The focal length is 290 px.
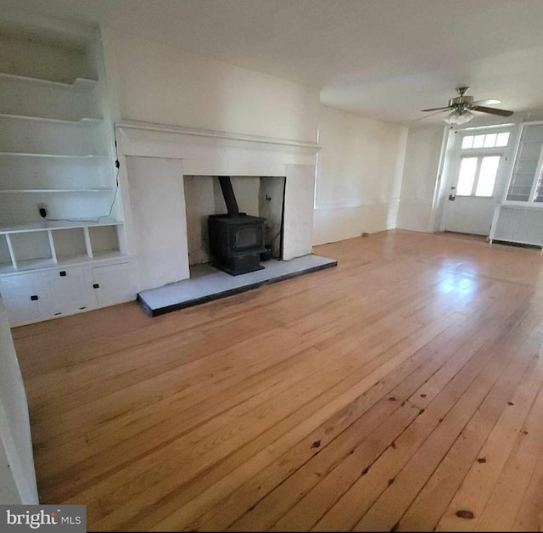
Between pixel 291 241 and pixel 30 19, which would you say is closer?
pixel 30 19

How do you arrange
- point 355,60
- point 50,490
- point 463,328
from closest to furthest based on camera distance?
point 50,490 < point 463,328 < point 355,60

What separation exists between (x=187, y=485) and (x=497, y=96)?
6.35 m

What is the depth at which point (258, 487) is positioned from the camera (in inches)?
50.9

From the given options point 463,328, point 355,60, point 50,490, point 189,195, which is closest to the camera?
point 50,490

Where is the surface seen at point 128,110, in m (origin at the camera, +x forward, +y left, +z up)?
(2.87, 1.40, 1.52)

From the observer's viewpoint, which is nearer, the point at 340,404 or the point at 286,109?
the point at 340,404

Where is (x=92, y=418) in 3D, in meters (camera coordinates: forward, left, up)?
(1.68, 1.03, -0.87)

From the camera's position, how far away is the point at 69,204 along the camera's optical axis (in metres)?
3.14

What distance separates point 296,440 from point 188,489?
0.56 meters

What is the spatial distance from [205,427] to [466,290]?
355 centimetres

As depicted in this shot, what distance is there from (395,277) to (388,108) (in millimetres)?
3382

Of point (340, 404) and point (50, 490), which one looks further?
point (340, 404)

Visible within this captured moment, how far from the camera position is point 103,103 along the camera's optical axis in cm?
284

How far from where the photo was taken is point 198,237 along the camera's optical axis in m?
4.27

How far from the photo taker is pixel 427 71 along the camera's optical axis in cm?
360

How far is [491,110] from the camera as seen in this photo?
3.91 metres

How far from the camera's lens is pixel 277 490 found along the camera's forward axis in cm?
128

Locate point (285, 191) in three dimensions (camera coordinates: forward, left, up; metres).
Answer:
(4.35, -0.21, 1.11)

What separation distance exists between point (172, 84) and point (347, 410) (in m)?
3.40

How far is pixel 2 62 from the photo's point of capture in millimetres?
2670

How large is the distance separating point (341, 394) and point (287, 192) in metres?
3.15

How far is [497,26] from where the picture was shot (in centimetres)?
254
